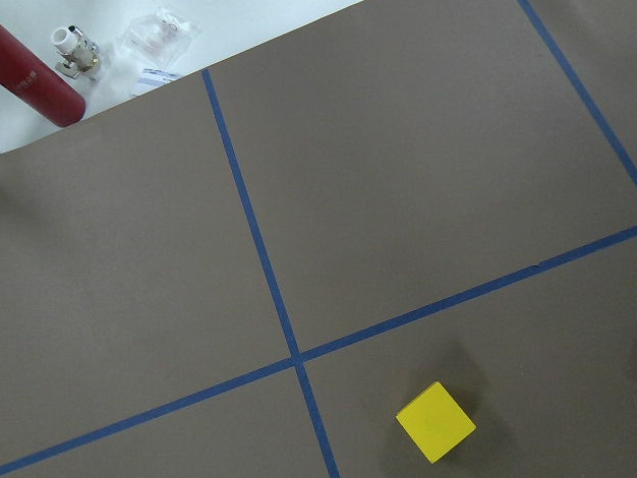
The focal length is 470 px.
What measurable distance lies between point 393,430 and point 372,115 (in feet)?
1.168

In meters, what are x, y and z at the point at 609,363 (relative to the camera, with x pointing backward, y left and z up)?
(-0.452, -0.279, -0.120)

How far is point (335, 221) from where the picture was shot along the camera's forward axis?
1.782ft

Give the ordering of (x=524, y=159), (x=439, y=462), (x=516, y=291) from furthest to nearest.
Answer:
1. (x=524, y=159)
2. (x=516, y=291)
3. (x=439, y=462)

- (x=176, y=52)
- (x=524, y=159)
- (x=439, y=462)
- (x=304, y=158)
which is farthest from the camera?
(x=176, y=52)

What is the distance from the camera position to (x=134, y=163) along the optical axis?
616 mm

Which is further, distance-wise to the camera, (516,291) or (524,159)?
(524,159)

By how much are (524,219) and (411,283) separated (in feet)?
0.454

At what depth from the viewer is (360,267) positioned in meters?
0.522

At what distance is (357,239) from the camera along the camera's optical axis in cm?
53.2

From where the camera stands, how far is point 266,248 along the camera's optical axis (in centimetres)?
54.9

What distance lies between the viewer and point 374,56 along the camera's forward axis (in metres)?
0.595

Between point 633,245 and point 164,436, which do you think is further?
point 164,436

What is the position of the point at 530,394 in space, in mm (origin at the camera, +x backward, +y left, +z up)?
(-456, -206, -150)

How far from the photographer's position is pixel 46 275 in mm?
592

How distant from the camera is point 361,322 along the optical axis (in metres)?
0.505

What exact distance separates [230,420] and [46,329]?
10.23 inches

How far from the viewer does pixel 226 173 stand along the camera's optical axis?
587 millimetres

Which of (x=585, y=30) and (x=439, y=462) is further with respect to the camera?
(x=585, y=30)

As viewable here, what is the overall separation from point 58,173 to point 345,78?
0.401m

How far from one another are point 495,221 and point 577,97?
17.5 centimetres

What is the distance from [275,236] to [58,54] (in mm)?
569

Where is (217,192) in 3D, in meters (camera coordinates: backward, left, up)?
(-0.581, 0.124, 0.057)
